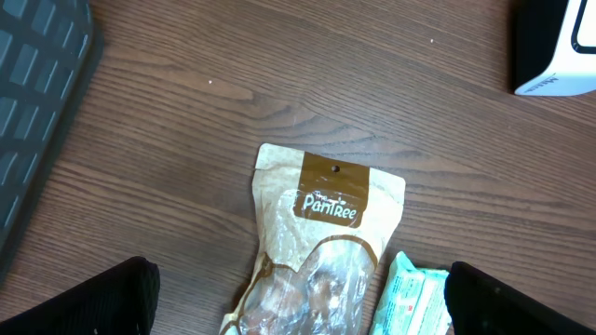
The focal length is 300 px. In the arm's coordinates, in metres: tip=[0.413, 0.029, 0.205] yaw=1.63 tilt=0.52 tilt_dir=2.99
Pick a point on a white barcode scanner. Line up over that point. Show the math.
White barcode scanner: pixel (555, 33)
Spot straight below the gripper: (273, 214)
Error right in the picture: about 0.252 m
Error up in the picture: about 0.167 m
Picture right, in the arm's axes = (cos(yaw), sin(yaw)) = (cos(1.63), sin(1.63)) = (-0.059, 0.998)
Picture up, in the arm's axes = (-sin(yaw), cos(yaw)) = (-0.998, -0.059)
Move = error right * picture right + error up * picture up = 0.252 * (-0.059, 0.998) + 0.167 * (-0.998, -0.059) = (-0.182, 0.242) m
Goal = tip + move = (0.413, 0.029) + (-0.182, 0.242) = (0.231, 0.271) m
Distance to move = sqrt((-0.182)^2 + 0.242^2) = 0.303 m
Already lined up (within 0.02 m)? 0.303 >= 0.02, so no
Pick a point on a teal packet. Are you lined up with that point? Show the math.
Teal packet: pixel (413, 314)
Spot straight below the gripper: (273, 214)
Error right in the picture: about 0.136 m
Error up in the picture: about -0.096 m
Picture right, in the arm's axes = (cos(yaw), sin(yaw)) = (cos(1.63), sin(1.63)) = (-0.059, 0.998)
Picture up, in the arm's axes = (-sin(yaw), cos(yaw)) = (-0.998, -0.059)
Move = error right * picture right + error up * picture up = 0.136 * (-0.059, 0.998) + (-0.096) * (-0.998, -0.059) = (0.088, 0.141) m
Goal = tip + move = (0.413, 0.029) + (0.088, 0.141) = (0.501, 0.170) m
Distance to move = sqrt(0.088^2 + 0.141^2) = 0.166 m
Lined up (within 0.02 m)? 0.166 >= 0.02, so no
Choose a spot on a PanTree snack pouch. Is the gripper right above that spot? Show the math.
PanTree snack pouch: pixel (330, 200)
Spot straight below the gripper: (273, 214)
Error right in the picture: about 0.053 m
Error up in the picture: about 0.013 m
Picture right, in the arm's axes = (cos(yaw), sin(yaw)) = (cos(1.63), sin(1.63)) = (-0.059, 0.998)
Picture up, in the arm's axes = (-sin(yaw), cos(yaw)) = (-0.998, -0.059)
Move = error right * picture right + error up * picture up = 0.053 * (-0.059, 0.998) + 0.013 * (-0.998, -0.059) = (-0.016, 0.052) m
Goal = tip + move = (0.413, 0.029) + (-0.016, 0.052) = (0.397, 0.081) m
Distance to move = sqrt((-0.016)^2 + 0.052^2) = 0.054 m
Lined up (within 0.02 m)? 0.054 >= 0.02, so no
